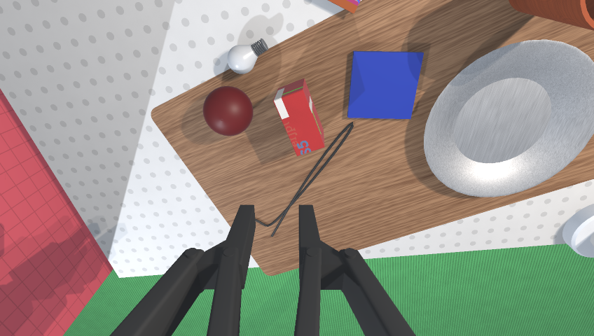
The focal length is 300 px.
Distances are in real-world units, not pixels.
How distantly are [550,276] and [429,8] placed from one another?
6.009 feet

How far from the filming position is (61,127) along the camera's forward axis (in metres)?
0.40

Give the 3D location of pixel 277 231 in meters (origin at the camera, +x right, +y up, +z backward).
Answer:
(-0.031, -0.099, -0.467)

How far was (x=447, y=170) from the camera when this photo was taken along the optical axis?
0.38 meters

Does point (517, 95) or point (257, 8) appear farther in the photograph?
point (517, 95)

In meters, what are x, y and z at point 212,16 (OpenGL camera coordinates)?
(-0.092, 0.165, -0.325)

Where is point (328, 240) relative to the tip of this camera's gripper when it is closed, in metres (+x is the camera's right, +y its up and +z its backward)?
(0.060, -0.089, -0.315)

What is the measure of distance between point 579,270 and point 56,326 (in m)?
2.08

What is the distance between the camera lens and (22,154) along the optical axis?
0.43 meters

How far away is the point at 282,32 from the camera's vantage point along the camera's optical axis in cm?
33.0

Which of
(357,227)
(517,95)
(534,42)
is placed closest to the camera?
(534,42)

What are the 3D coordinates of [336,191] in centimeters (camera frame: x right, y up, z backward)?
(5.5, -3.2, -42.5)

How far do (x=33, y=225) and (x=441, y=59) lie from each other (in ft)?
1.94

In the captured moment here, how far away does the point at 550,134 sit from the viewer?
14.27 inches

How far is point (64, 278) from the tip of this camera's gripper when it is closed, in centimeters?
50.5

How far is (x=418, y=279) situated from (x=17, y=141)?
5.528ft

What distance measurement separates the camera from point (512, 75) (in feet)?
1.09

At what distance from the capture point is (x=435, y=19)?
0.32 m

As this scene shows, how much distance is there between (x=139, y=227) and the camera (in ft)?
1.57

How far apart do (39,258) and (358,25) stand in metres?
0.54

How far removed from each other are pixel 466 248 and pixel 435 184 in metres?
0.14

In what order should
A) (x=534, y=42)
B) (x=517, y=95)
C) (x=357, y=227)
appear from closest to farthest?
(x=534, y=42) → (x=517, y=95) → (x=357, y=227)

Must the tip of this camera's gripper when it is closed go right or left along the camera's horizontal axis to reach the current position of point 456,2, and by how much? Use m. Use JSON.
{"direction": "right", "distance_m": 0.174}

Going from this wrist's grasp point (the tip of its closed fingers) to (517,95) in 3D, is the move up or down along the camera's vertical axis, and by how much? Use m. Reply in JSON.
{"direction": "up", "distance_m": 0.108}

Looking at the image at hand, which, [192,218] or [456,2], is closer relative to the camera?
[456,2]

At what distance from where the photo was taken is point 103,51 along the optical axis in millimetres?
349
